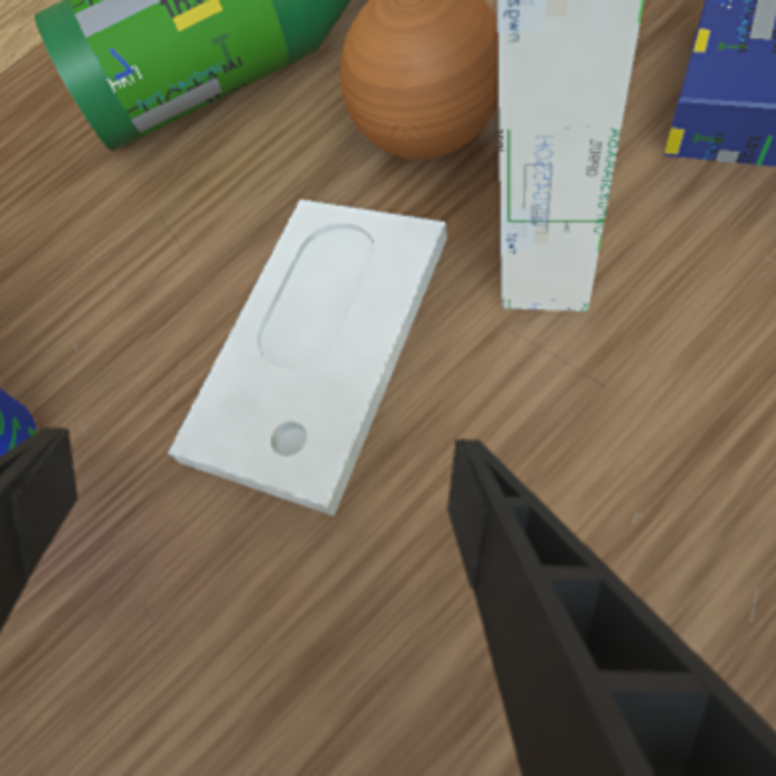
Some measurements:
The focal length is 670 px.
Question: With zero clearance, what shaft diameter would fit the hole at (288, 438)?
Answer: ~0.011 m

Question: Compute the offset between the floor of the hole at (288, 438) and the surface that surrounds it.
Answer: ~0.005 m

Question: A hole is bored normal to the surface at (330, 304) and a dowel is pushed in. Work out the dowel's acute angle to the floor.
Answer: ~90 deg

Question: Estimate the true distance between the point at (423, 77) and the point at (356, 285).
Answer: ~0.067 m

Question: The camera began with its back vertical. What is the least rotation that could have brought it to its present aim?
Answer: ~61 deg

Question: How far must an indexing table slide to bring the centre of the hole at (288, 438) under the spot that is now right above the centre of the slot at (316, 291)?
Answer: ~0.053 m

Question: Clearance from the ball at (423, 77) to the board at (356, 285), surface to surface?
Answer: ~0.021 m

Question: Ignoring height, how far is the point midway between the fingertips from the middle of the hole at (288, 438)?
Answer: ~0.035 m

